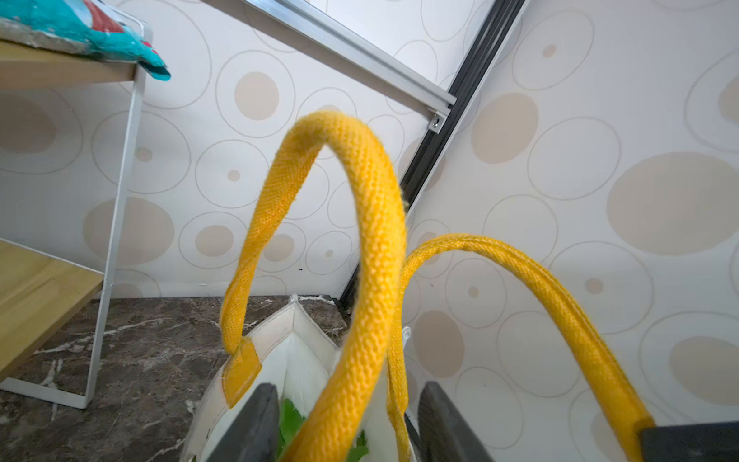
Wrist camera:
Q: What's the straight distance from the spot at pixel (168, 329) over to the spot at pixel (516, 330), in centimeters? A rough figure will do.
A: 50
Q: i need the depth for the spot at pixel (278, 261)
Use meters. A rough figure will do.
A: 0.56
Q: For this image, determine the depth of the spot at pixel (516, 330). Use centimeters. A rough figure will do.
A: 45
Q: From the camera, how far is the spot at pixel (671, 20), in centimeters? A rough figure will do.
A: 37
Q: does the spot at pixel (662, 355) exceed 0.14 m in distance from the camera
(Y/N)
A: Y
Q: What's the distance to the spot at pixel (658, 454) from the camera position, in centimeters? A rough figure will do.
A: 14
